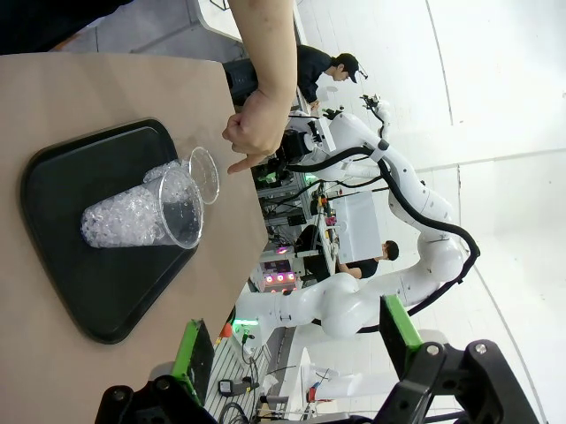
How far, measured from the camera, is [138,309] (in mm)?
436

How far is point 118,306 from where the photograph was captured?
0.402 meters

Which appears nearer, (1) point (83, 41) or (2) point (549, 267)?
(1) point (83, 41)

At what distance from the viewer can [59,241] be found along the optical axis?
1.033 ft

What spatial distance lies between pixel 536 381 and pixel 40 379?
9.568ft

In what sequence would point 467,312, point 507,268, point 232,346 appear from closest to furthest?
1. point 232,346
2. point 467,312
3. point 507,268

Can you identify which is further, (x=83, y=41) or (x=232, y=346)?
(x=83, y=41)

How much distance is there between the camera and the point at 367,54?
3316 mm

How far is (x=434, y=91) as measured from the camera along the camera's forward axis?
327.6 centimetres

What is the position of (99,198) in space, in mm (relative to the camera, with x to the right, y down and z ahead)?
(-265, -43, 389)

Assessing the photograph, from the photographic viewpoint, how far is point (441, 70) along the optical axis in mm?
3140

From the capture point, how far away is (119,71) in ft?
1.404

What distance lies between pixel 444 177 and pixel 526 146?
122.1 cm

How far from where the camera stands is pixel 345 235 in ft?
8.865

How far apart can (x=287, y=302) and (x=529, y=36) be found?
13.719 ft

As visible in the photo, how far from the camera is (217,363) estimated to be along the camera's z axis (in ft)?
2.808

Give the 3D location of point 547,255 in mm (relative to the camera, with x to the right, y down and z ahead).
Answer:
(3129, 327, 2971)

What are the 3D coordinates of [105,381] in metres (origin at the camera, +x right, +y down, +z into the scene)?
(-0.250, 0.207, 0.348)

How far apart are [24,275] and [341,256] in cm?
255.2

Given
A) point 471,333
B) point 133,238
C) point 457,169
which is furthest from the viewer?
point 457,169

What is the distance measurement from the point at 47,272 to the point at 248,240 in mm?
640

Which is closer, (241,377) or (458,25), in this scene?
(241,377)

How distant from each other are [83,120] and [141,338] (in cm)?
33.5
